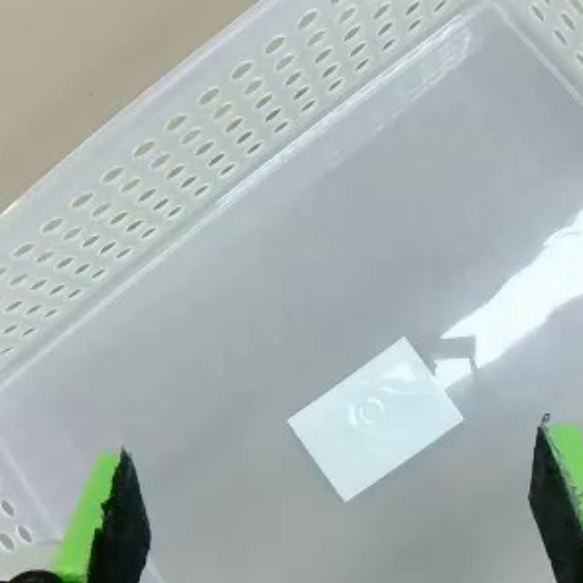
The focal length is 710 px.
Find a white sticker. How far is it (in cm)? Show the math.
Location: (373, 434)
Edge pixels: (315, 463), (433, 378)
Size in pixels = √((433 - 315)² + (463 - 378)²) = 145 px
Real size ≈ 5.0 cm
Depth = focal length · real size / size in pixels = 710 · 5.0 / 145 = 24.5 cm
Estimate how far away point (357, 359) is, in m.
0.24
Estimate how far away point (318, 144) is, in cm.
25.4
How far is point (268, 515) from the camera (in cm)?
23.9
